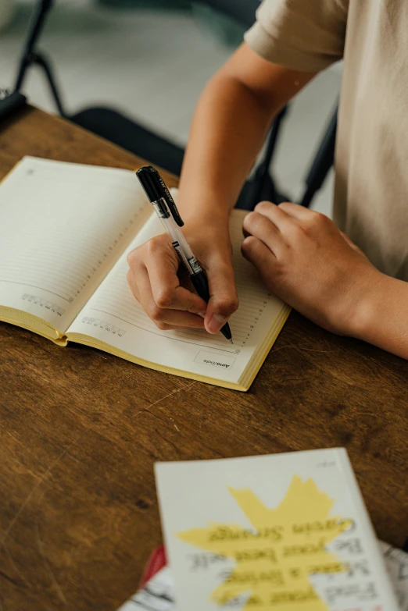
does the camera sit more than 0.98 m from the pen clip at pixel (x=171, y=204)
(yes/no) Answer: No
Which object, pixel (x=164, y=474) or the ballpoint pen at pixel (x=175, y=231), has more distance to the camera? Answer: the ballpoint pen at pixel (x=175, y=231)
